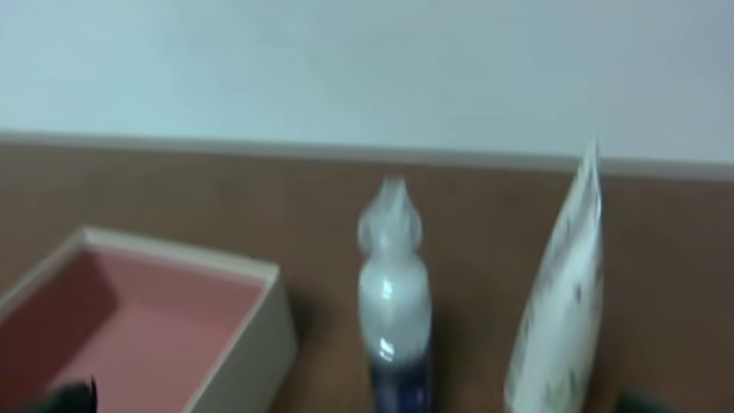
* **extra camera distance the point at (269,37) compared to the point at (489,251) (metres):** 0.113
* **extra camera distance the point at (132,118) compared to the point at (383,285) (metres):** 0.443
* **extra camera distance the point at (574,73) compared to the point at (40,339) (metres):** 0.163
